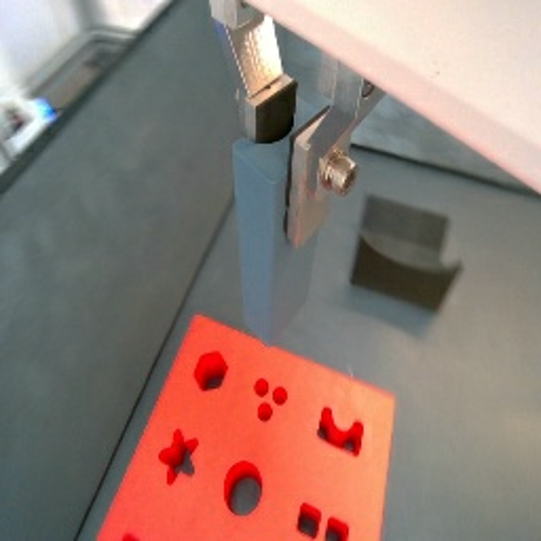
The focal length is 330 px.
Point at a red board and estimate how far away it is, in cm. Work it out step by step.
Position in the image: (313, 438)
Opposite edges: (148, 426), (381, 522)
Span in the image = √((381 − 148)² + (522 − 426)²) = 252 px
True span ≈ 22.7 cm
Depth = focal length × true span ÷ span in the image = 330 × 22.7 ÷ 252 = 29.7 cm
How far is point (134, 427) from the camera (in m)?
0.38
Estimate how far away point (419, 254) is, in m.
0.47
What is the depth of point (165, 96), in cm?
47.6
